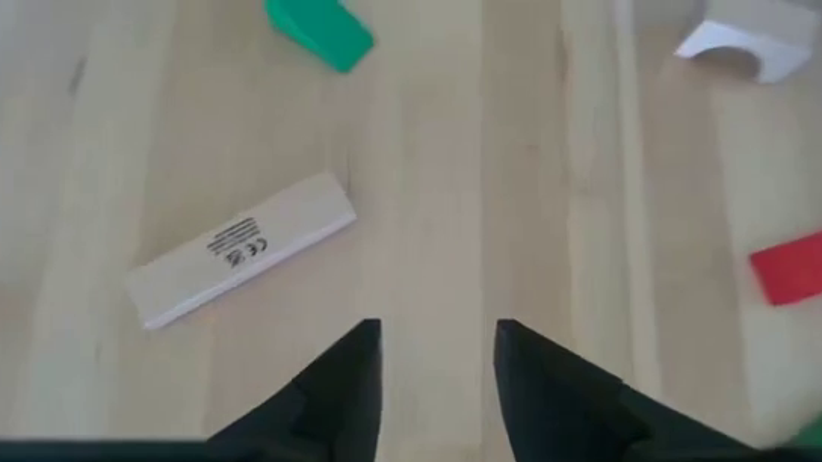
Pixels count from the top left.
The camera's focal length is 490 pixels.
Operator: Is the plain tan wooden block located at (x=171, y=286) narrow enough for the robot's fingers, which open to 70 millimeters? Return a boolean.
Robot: True
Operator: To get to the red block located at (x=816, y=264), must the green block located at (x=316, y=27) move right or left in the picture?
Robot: right
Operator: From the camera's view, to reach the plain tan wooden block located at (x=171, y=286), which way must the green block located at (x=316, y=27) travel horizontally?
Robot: left
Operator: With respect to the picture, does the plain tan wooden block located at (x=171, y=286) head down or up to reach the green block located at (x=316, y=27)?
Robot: up
